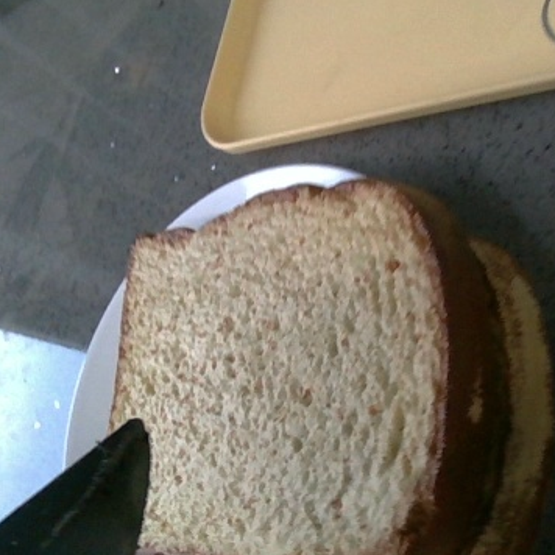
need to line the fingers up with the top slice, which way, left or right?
left
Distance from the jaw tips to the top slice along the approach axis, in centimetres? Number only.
5.8
